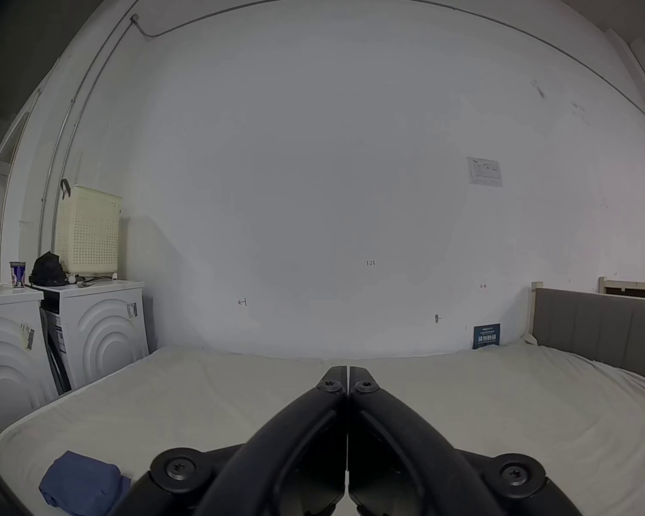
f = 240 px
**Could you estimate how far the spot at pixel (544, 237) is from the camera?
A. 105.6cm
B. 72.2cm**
A.

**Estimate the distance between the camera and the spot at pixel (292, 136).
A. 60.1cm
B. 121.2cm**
B.

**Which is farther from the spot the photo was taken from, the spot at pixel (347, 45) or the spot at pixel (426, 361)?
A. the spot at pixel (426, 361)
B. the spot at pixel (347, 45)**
B.

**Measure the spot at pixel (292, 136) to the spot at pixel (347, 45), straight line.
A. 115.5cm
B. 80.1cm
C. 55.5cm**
B.

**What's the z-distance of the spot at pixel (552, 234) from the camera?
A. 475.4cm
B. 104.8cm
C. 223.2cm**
B.

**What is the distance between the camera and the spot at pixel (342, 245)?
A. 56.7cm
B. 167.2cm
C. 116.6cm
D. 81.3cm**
C.

